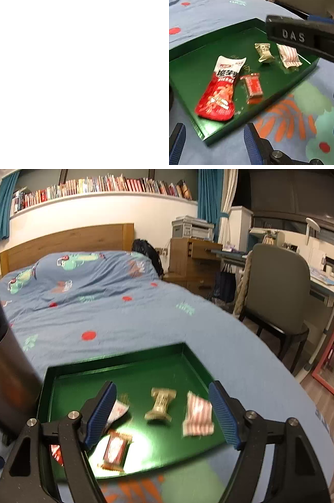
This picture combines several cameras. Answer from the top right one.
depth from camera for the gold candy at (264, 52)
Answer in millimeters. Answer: 291mm
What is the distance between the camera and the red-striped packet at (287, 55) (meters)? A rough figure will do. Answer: 0.30m
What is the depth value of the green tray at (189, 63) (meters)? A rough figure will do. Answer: 0.29m
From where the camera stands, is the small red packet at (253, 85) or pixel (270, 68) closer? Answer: the small red packet at (253, 85)
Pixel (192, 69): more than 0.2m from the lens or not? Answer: yes
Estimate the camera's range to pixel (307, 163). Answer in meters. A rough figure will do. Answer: 0.08m
